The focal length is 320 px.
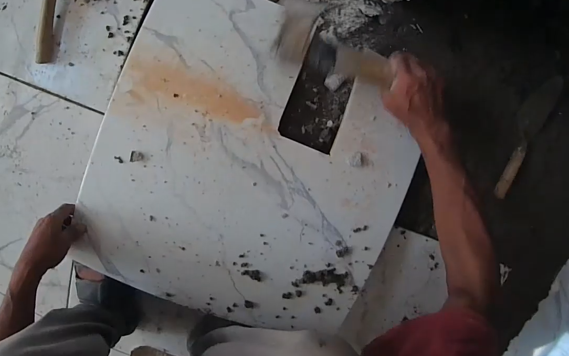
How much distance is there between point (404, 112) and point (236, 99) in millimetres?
237

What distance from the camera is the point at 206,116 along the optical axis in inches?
17.53

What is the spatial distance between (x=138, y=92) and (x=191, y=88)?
0.079m

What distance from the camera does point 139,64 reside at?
0.415 meters

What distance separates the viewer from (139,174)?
1.433ft

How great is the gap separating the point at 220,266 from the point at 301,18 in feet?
1.238

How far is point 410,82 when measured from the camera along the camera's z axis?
391 millimetres

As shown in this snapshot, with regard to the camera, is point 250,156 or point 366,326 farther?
point 366,326

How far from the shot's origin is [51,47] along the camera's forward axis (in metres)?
0.389

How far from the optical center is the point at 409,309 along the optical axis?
2.204ft

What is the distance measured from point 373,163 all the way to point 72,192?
1.681 ft

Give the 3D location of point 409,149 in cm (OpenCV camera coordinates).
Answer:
(21.4, -4.5, 52.2)

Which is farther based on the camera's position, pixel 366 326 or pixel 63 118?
pixel 366 326

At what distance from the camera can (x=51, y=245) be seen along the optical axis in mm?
340

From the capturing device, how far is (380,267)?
1.988 ft

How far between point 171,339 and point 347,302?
1.206 feet

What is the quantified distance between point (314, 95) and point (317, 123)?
0.146 ft

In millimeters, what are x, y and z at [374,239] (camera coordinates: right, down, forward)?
(156, 106, 535)

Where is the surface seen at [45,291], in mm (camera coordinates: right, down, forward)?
(-486, 253, 510)

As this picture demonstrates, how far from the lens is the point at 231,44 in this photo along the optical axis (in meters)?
0.437
